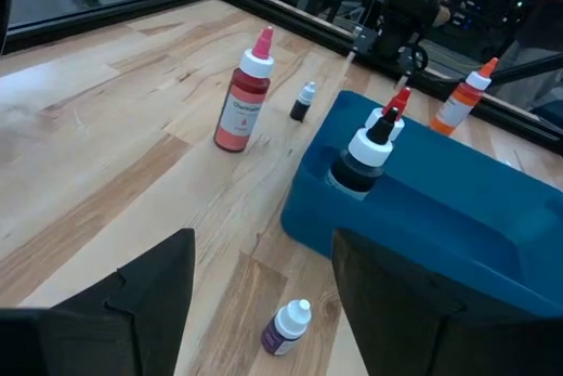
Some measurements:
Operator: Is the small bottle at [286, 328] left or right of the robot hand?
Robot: Right
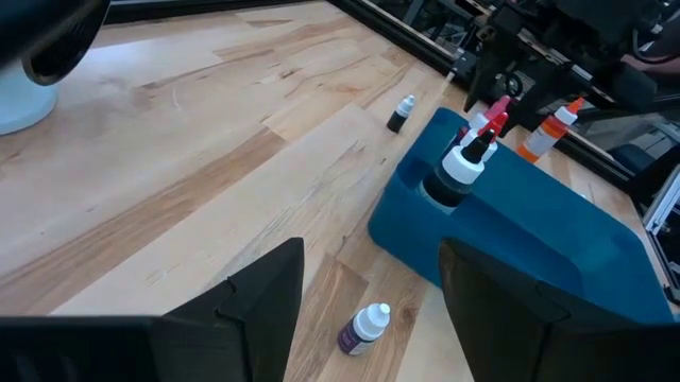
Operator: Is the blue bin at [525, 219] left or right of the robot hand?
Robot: Right
